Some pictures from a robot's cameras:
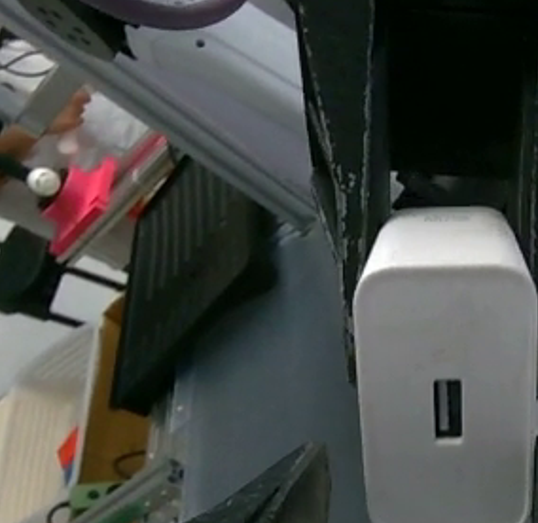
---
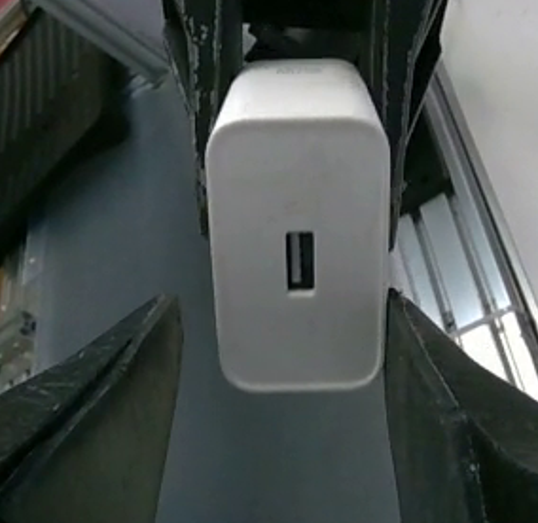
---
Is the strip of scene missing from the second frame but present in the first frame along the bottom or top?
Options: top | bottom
top
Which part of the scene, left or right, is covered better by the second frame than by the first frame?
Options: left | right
right
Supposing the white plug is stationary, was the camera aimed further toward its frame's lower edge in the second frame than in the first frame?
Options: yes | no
yes
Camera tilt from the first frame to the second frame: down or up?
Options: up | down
down
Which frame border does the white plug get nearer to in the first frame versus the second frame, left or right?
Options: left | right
right
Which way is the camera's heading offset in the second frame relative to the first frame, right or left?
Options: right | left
right
